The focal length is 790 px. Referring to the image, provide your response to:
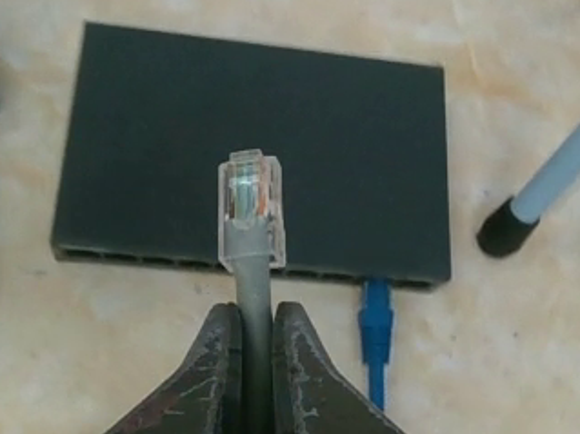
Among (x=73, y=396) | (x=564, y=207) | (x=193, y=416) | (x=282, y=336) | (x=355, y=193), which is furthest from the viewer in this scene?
(x=564, y=207)

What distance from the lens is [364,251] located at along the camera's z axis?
0.32 meters

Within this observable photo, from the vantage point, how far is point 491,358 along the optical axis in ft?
1.10

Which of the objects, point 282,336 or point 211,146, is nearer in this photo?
point 282,336

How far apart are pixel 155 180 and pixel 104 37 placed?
0.07 meters

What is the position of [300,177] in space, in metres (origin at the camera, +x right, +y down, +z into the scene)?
(0.004, -0.016, 0.322)

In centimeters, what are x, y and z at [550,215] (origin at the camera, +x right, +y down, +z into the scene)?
(12.1, -0.1, 36.6)

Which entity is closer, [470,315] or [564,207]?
[470,315]

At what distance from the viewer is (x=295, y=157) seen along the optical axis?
0.33 m

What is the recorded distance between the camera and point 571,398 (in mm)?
337

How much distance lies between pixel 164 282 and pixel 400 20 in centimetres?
17.6

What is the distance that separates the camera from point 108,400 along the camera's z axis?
0.30 meters

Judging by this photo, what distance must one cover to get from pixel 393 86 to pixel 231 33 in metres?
0.08

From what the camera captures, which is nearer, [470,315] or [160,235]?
[160,235]

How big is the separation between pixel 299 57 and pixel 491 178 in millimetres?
107

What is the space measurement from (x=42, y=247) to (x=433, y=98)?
0.18 m

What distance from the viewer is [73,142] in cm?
31.0

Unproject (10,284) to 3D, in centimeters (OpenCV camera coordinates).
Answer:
(-11.1, 2.7, 31.2)

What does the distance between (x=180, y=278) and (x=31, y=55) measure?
122mm

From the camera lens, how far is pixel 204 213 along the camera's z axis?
0.31 metres

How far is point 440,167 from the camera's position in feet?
1.10

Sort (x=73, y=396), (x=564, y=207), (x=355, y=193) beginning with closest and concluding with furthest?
(x=73, y=396) < (x=355, y=193) < (x=564, y=207)

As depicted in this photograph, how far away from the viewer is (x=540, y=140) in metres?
0.38
